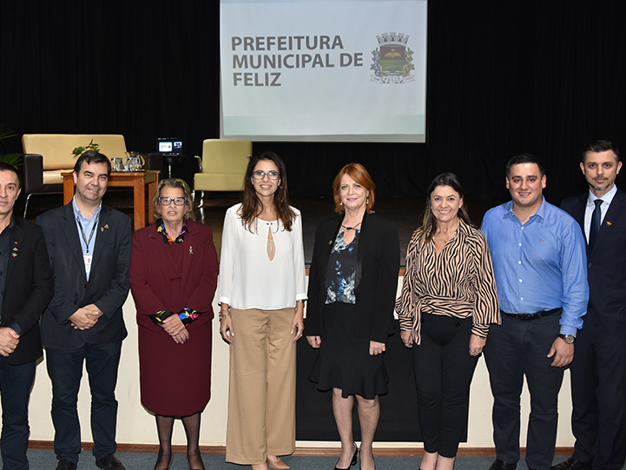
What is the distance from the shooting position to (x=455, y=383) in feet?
8.17

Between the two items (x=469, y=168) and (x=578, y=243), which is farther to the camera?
(x=469, y=168)

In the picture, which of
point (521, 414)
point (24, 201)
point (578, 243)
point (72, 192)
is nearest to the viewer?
point (578, 243)

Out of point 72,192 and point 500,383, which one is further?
point 72,192

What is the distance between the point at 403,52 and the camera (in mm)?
8041

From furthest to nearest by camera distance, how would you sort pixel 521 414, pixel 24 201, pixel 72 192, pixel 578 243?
pixel 24 201, pixel 72 192, pixel 521 414, pixel 578 243

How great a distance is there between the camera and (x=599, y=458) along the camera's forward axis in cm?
272

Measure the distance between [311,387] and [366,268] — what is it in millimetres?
1055

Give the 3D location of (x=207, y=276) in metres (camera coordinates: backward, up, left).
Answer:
(-2.61, -0.20, 0.50)

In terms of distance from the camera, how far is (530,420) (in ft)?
8.87

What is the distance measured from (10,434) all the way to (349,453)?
160 centimetres

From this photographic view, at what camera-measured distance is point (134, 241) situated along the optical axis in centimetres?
256

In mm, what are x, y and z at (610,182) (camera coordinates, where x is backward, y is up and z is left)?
(-2555, 238, -1362)

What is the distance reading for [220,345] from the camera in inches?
123

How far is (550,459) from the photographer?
8.77ft

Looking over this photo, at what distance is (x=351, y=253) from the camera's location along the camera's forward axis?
8.23ft

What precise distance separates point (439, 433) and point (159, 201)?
1.69 m

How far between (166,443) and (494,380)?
164cm

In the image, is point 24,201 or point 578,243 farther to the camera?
point 24,201

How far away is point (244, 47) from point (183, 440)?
247 inches

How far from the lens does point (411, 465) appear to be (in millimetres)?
3022

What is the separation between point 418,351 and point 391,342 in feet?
2.23

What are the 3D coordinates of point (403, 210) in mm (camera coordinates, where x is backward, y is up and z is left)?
(-7312, 320, -1189)
